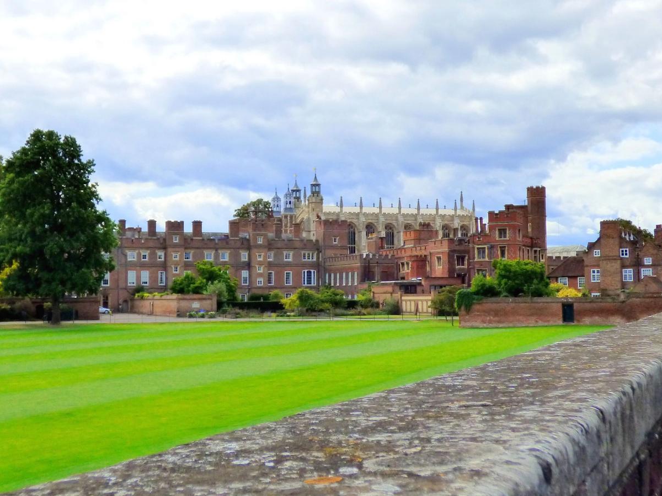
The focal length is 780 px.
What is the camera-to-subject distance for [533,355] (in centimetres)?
642

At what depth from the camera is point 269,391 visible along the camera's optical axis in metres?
18.1

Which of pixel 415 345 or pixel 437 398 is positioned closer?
pixel 437 398

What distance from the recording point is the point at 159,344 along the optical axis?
33807 mm

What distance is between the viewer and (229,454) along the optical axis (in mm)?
2785

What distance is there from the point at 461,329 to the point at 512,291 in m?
16.8

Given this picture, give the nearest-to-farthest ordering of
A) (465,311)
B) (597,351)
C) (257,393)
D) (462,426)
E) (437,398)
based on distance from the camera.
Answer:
(462,426)
(437,398)
(597,351)
(257,393)
(465,311)

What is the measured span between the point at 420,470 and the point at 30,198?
53.3 m

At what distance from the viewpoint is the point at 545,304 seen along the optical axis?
1977 inches

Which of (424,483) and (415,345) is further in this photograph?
(415,345)

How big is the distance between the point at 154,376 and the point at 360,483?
1996 cm

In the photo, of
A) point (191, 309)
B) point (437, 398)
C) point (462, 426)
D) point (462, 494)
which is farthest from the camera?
point (191, 309)

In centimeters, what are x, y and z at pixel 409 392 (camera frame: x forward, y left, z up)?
(425, -43, -79)

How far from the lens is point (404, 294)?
7457 cm

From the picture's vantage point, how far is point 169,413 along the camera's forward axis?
601 inches

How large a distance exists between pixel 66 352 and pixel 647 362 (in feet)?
91.3

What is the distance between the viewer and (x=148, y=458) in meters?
2.75

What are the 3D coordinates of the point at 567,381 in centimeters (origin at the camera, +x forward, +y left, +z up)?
(441, -134, -76)

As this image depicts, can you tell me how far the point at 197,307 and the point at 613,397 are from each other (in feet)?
223

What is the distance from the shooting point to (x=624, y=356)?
5.70 metres

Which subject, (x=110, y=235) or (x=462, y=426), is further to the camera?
(x=110, y=235)

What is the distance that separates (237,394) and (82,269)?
3576 cm

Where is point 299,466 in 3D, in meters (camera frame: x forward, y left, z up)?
(2.60, 0.10, -0.73)
